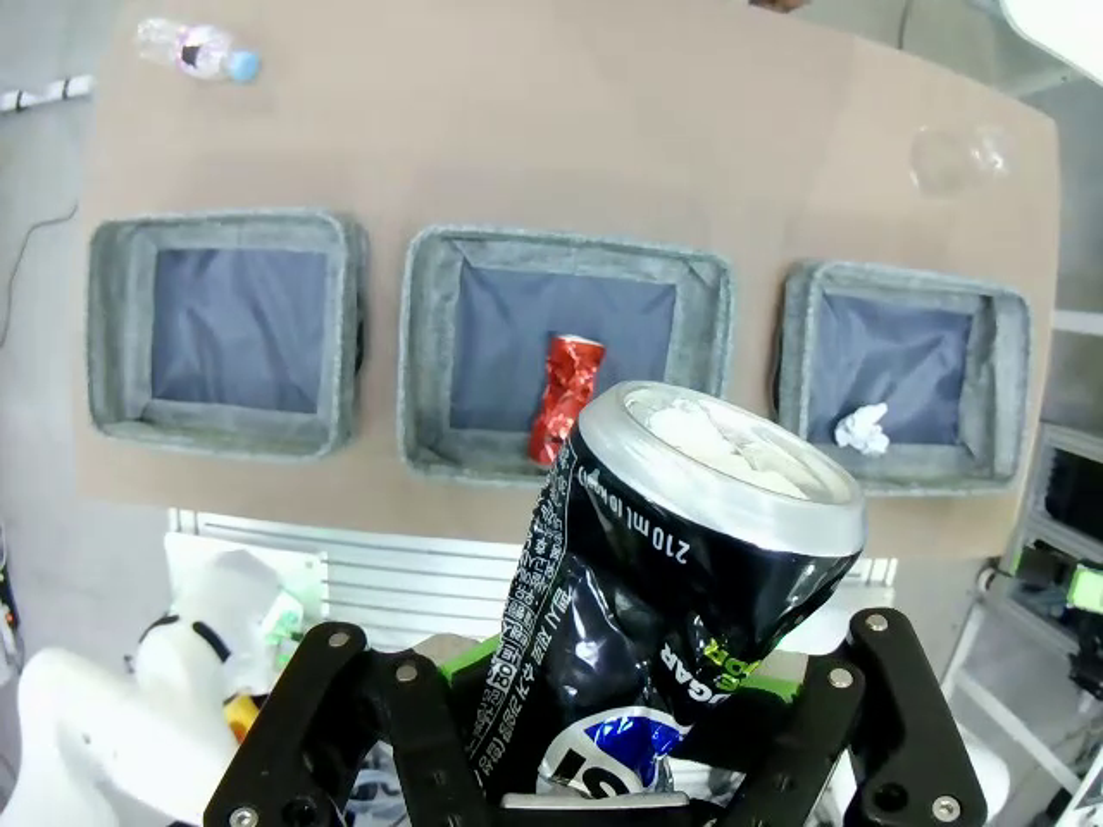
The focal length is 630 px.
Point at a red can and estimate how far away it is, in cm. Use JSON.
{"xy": [576, 357], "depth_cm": 55.6}
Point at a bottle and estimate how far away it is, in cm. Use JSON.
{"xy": [200, 50], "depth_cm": 47.2}
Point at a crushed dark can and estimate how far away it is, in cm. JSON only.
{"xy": [695, 529], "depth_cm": 8.5}
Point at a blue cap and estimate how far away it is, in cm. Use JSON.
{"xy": [243, 68], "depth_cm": 49.3}
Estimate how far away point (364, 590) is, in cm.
79.3
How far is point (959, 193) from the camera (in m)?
0.586
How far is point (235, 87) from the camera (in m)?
0.527
